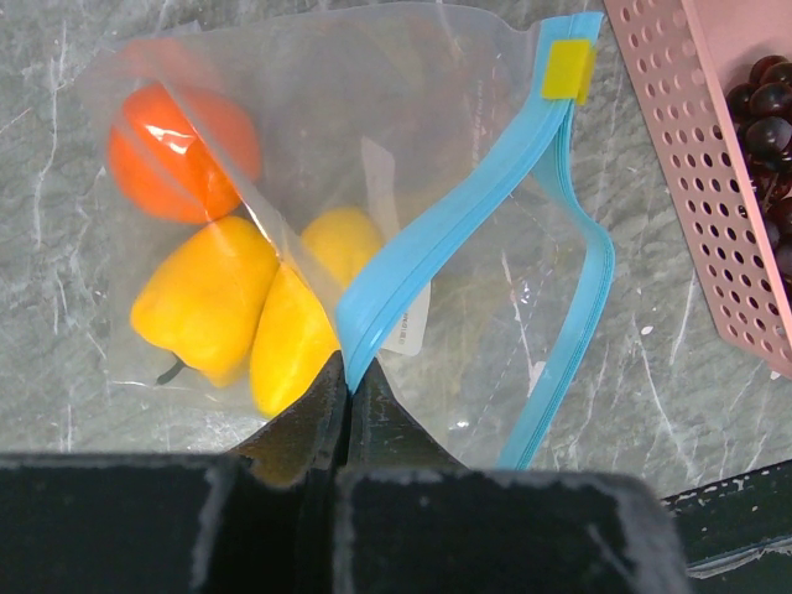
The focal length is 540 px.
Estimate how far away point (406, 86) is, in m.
0.321
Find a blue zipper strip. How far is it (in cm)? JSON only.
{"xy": [383, 291], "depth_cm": 11.1}
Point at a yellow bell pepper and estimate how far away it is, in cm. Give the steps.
Location: (201, 300)
Opposite edges: (176, 356), (258, 230)
Size in pixels = √((258 − 176)² + (356 − 230)²) = 150 px
Real size ≈ 7.8 cm
Depth = focal length × real size / size in pixels = 540 × 7.8 / 150 = 28.1 cm
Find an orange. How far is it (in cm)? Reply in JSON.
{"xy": [167, 173], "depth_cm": 26.9}
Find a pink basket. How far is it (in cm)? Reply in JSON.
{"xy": [692, 43], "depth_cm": 25.4}
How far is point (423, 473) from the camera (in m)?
0.034
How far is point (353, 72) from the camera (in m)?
0.318
